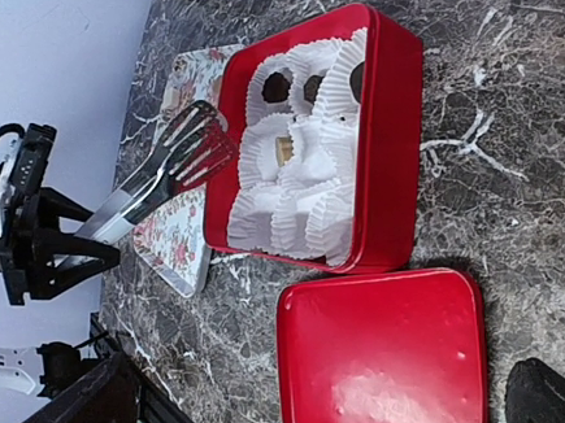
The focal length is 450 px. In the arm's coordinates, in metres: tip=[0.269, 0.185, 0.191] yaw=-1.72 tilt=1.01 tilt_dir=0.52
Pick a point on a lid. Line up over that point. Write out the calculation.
Lid: pixel (381, 352)
Going straight down, the gripper lands at: (551, 319)
Gap right in the image ~ -0.123 m
Gap up in the image ~ -0.022 m
Image right, in the arm's axes = (cos(yaw), sin(yaw)) = (cos(-1.72), sin(-1.72)) = (-0.149, -0.989)
Image up, in the arm's axes = (-sin(yaw), cos(yaw)) = (0.989, -0.149)
Move = gap right * image right + gap up * image up = -0.123 * (-0.149, -0.989) + (-0.022) * (0.989, -0.149) = (-0.003, 0.125) m
Goal = tip + move = (0.269, 0.185) + (-0.003, 0.125) = (0.266, 0.310) m
Length of the move = sqrt((-0.003)**2 + 0.125**2) = 0.125 m
Lined up to begin with (within 0.02 m)? 0.125 >= 0.02, so no
